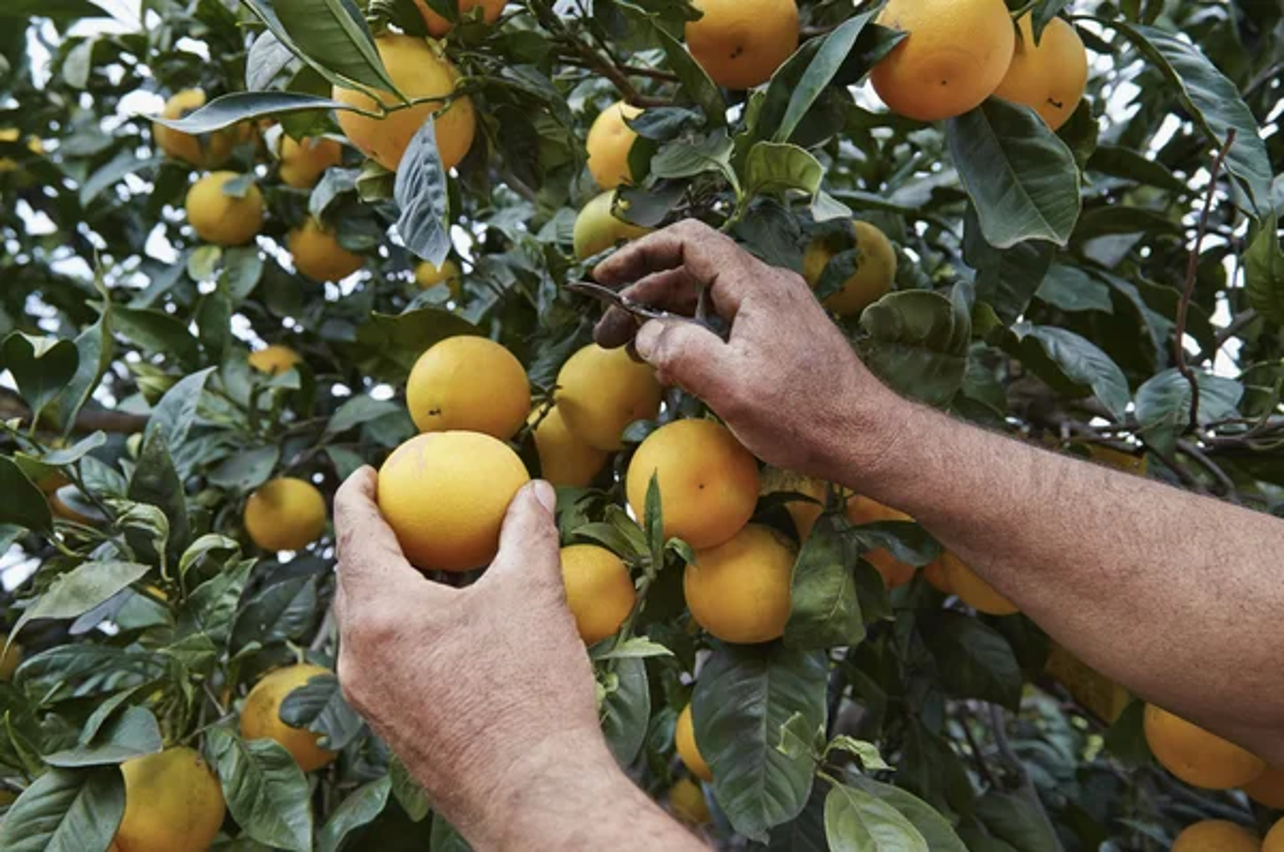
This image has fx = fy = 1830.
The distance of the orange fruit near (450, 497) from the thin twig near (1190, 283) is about 44 cm.
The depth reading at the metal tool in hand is 100 cm.
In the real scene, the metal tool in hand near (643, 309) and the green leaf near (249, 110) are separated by 23 cm, point to point.
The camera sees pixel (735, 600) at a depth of 101 cm.
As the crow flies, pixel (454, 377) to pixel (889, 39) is 30 cm.
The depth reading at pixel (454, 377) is 102 cm.
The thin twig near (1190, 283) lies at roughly 105 cm from the camera.
